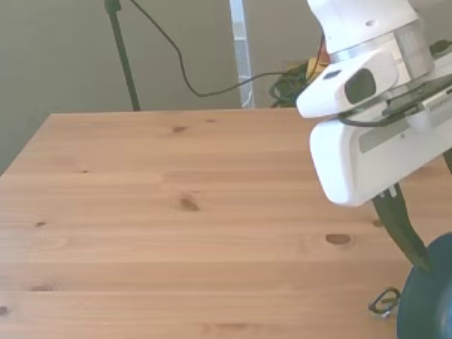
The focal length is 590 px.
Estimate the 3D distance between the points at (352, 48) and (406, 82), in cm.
5.7
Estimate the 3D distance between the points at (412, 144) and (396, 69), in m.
0.07
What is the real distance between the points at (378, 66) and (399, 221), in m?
0.14
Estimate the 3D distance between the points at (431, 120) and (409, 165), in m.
0.05
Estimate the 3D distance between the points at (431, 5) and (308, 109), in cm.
17.2
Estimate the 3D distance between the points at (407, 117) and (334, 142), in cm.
8.9
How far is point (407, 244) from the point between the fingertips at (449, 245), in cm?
6.2
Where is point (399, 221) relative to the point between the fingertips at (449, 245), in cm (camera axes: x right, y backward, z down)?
-5.6, 4.6, -2.9
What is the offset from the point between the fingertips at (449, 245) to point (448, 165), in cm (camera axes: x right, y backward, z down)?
0.2, -1.3, -7.8
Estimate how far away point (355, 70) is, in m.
0.49
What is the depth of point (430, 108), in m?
0.55
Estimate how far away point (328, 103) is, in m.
0.48
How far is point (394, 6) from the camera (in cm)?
50.0
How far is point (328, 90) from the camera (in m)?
0.48
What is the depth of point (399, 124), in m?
0.53
